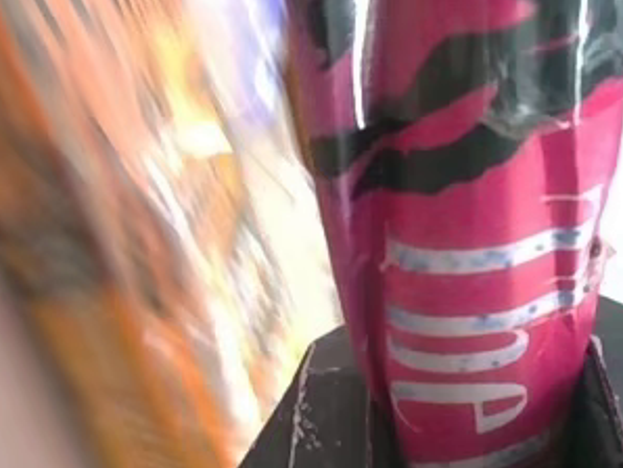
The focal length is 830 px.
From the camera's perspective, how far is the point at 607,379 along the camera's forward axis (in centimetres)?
6.6

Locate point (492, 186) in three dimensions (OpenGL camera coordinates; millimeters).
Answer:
(12, 3, -56)

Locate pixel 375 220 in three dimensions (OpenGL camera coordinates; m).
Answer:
(0.005, 0.001, -0.060)

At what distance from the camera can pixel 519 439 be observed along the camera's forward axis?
0.066 metres

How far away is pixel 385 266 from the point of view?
0.199 ft

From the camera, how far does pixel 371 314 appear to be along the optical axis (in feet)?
0.209

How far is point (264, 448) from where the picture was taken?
67mm

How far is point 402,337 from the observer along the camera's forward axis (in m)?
0.062

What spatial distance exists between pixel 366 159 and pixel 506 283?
0.013m

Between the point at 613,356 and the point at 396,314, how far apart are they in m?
0.021

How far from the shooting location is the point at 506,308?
0.195ft

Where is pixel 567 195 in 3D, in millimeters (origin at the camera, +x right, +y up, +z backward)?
(18, 3, -57)

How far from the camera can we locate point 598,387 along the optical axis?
65 millimetres

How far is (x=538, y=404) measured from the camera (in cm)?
6.4
